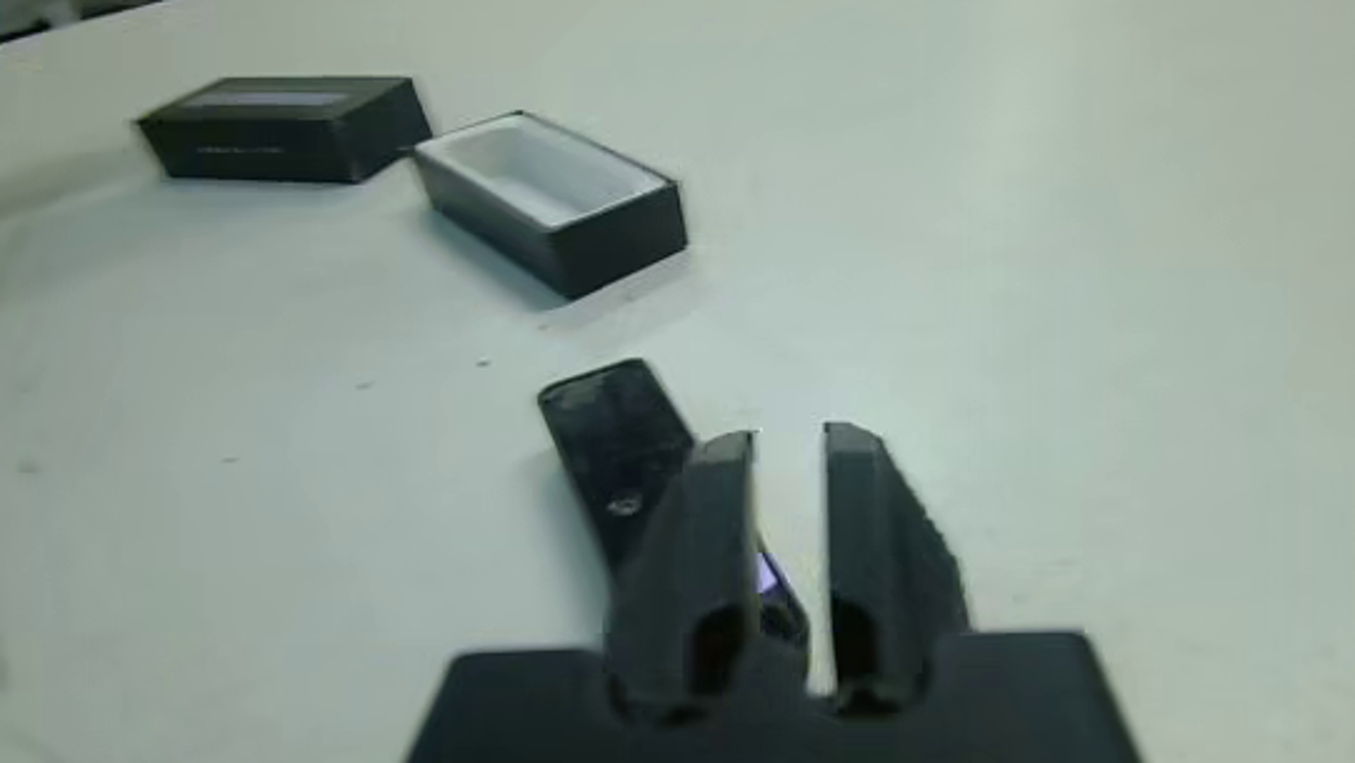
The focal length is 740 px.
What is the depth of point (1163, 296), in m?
0.215
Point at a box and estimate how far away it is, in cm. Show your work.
Position in the image: (276, 131)
Edge pixels: (141, 130), (428, 130)
Span in the image = 428 - 141 = 287 px
Real span ≈ 12.8 cm
Depth = focal length * real span / span in the image = 740 * 12.8 / 287 = 33.0 cm
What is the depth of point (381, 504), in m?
0.172
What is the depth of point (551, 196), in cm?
28.1
